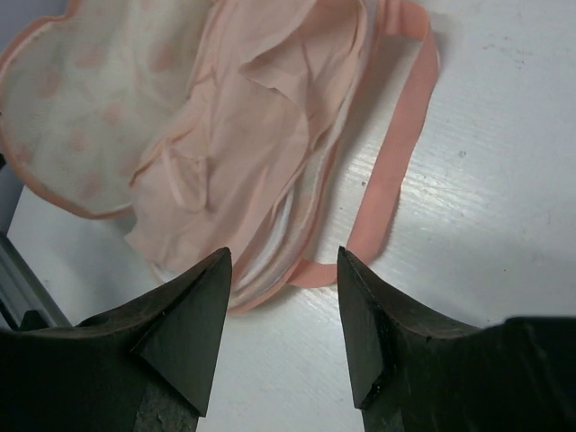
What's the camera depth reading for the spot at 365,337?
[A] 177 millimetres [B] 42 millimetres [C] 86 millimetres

C

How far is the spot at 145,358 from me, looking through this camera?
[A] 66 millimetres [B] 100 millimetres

A

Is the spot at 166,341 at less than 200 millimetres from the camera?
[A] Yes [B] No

A

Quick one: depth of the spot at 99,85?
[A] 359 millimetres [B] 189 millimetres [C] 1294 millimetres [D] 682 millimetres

A

